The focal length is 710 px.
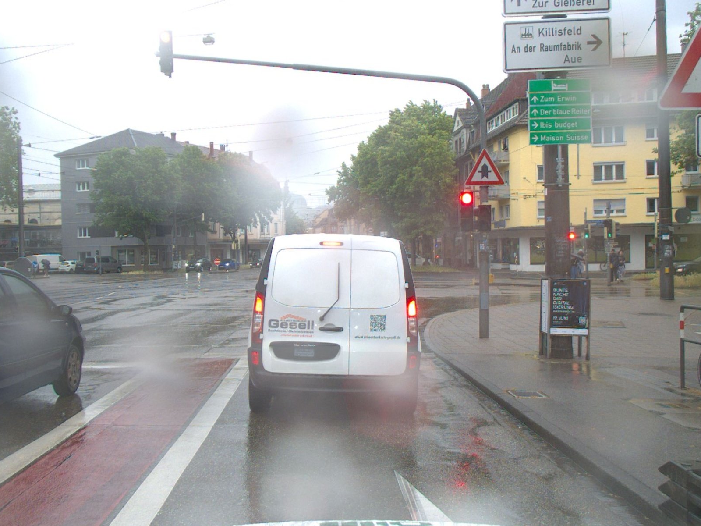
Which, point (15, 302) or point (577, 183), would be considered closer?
point (15, 302)

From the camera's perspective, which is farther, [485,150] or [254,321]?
[485,150]

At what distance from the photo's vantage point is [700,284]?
1329 inches

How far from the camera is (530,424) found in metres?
6.83

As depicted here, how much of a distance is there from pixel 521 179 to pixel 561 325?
238 centimetres

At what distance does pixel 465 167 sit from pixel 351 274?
28.3ft

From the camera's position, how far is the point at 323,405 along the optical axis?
6731mm

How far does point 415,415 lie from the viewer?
678 cm

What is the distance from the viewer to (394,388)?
22.1 feet

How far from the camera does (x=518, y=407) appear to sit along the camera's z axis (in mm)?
7301

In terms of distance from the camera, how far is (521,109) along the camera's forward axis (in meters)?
11.7

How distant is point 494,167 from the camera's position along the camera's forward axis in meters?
14.8

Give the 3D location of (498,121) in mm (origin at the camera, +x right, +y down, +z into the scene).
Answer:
(2497, -2285, 11989)

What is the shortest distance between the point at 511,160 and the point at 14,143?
75111mm

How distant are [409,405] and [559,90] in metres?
6.81

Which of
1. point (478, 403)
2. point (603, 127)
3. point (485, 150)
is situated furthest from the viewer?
point (485, 150)

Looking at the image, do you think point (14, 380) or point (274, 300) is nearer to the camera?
point (14, 380)

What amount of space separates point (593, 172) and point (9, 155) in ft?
243

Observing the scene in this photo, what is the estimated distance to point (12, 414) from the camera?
563 cm

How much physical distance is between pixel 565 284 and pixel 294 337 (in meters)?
6.33

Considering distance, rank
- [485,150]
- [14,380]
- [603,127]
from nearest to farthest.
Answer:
[14,380]
[603,127]
[485,150]

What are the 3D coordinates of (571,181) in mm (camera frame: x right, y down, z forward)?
(3628, -1274, 11668)

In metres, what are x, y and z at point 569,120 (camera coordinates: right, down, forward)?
(3.53, -2.19, 11.44)
